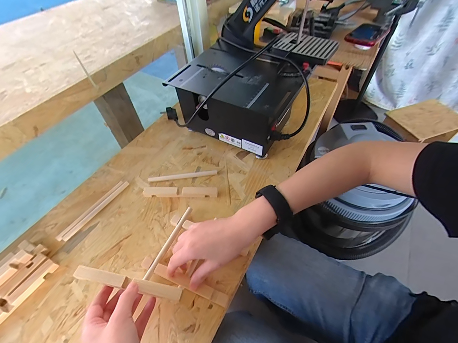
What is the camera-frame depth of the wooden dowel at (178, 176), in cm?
48.1
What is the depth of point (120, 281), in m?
0.296
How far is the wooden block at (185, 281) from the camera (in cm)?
34.4
